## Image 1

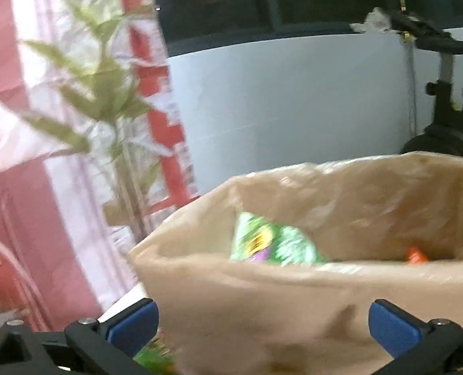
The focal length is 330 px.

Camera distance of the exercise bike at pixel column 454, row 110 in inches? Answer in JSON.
{"answer_in": 38}
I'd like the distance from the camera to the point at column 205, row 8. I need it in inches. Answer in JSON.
{"answer_in": 47}
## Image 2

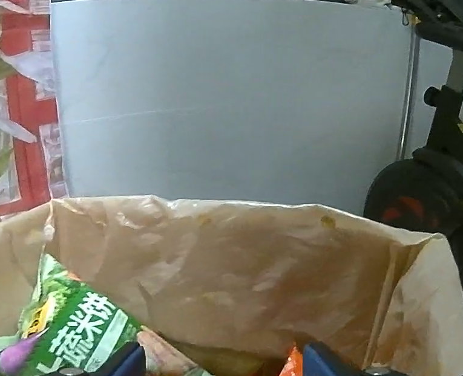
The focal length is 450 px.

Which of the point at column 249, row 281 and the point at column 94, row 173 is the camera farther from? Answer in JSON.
{"answer": "point at column 94, row 173"}
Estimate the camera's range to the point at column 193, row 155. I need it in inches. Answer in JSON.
{"answer_in": 47}
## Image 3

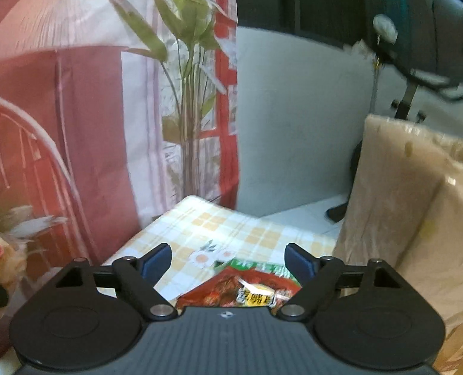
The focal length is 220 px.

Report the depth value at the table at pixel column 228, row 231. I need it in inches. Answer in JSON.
{"answer_in": 15}
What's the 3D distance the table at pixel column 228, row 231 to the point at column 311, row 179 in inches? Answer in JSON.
{"answer_in": 40}
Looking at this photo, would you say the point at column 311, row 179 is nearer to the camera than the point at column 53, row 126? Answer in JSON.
{"answer": false}
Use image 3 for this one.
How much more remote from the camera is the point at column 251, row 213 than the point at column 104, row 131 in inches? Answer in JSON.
{"answer_in": 36}
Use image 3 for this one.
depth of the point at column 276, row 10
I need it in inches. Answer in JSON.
{"answer_in": 36}
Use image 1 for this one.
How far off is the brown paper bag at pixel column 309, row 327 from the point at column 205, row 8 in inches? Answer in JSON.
{"answer_in": 51}
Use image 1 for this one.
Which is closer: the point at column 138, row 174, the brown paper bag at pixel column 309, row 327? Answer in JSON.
{"answer": "brown paper bag at pixel column 309, row 327"}
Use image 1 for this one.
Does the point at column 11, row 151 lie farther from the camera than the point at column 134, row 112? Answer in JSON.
{"answer": false}
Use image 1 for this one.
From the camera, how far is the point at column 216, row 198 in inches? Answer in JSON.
{"answer_in": 13}
